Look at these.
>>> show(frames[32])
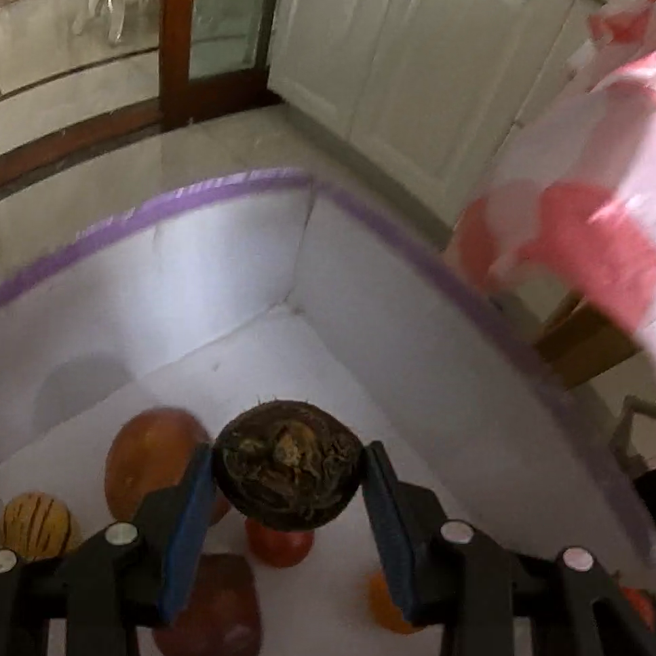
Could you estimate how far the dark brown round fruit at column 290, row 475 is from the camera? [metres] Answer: approx. 0.104 meters
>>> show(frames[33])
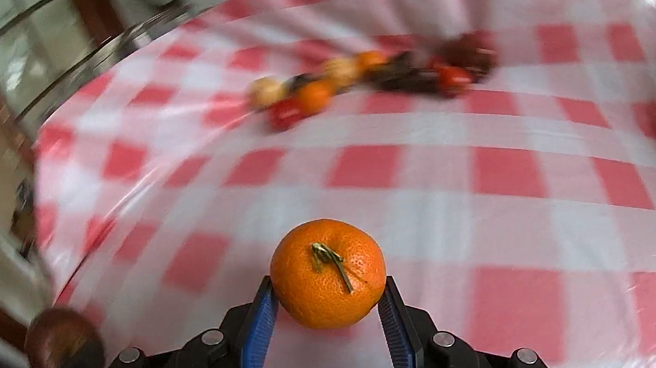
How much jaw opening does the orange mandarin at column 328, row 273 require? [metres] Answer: approx. 0.046 meters
